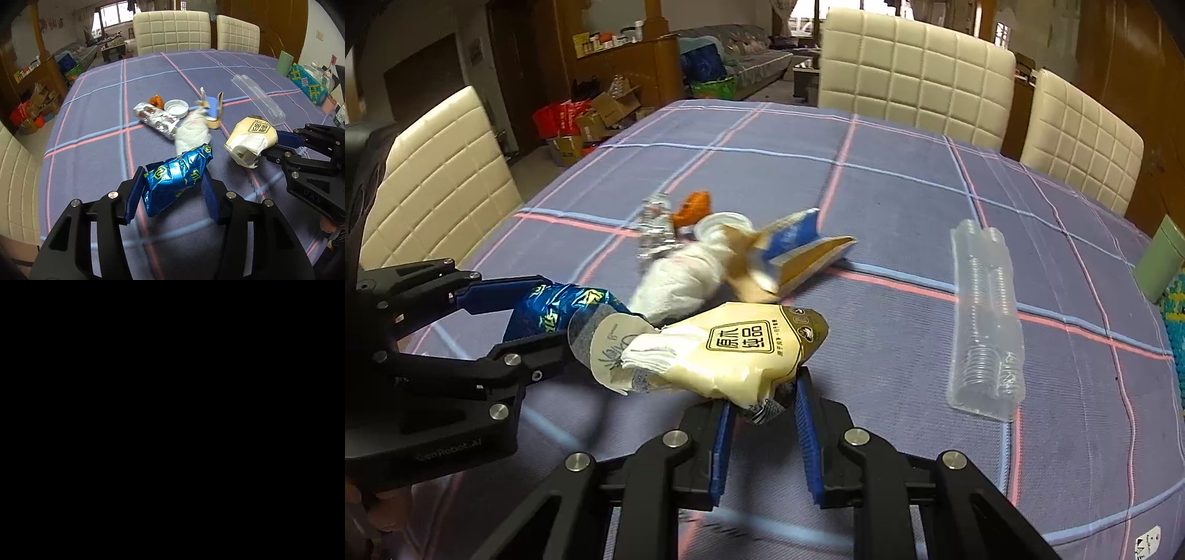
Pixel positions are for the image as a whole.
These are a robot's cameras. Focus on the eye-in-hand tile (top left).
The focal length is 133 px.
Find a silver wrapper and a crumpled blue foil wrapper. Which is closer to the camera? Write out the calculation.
Silver wrapper: at (155, 118), depth ≈ 17.9 cm
Crumpled blue foil wrapper: at (174, 178), depth ≈ 10.1 cm
Compare the depths: 10.1 < 17.9
Closer to the camera: crumpled blue foil wrapper
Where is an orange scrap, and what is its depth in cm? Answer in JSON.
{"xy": [155, 99], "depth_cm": 21.3}
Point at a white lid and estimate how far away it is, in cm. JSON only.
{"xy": [176, 107], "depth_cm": 22.4}
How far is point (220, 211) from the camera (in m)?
0.065
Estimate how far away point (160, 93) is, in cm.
26.3
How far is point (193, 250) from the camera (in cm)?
10.2
